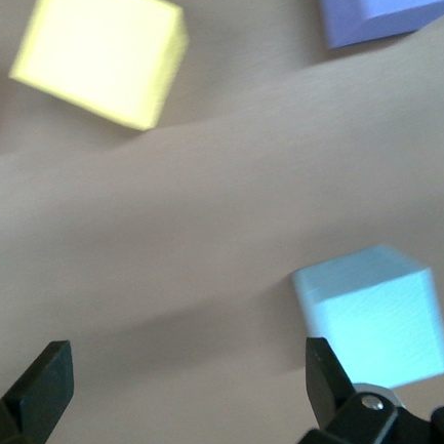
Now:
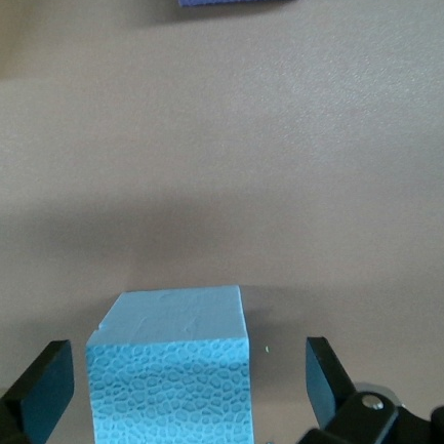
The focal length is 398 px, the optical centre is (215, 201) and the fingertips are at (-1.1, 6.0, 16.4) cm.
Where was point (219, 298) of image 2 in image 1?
[373, 255]
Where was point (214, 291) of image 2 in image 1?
[366, 252]
